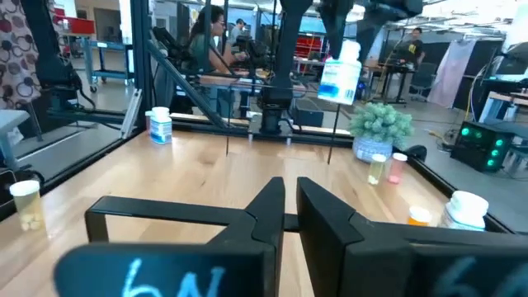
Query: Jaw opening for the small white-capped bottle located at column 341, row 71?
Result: 5.3 centimetres
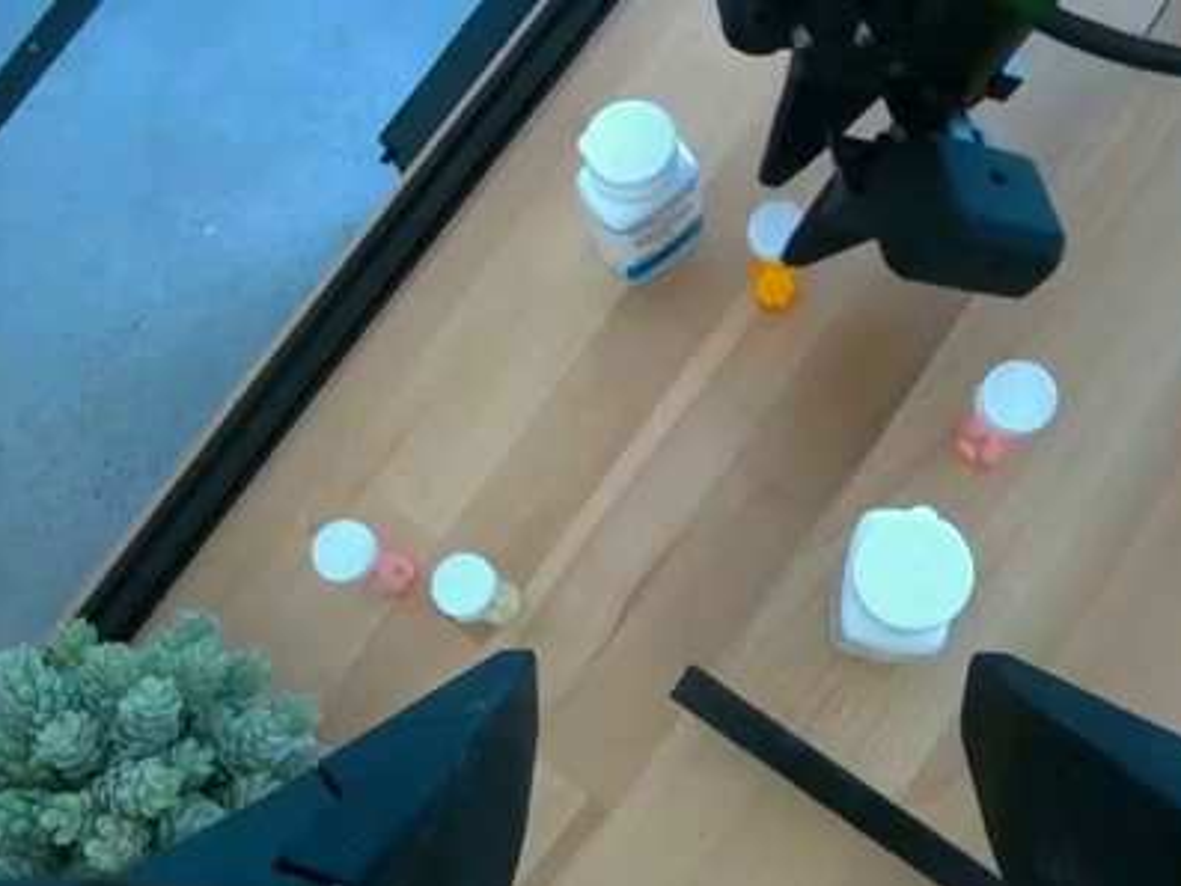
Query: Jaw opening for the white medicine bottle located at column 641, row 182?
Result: 5.3 centimetres
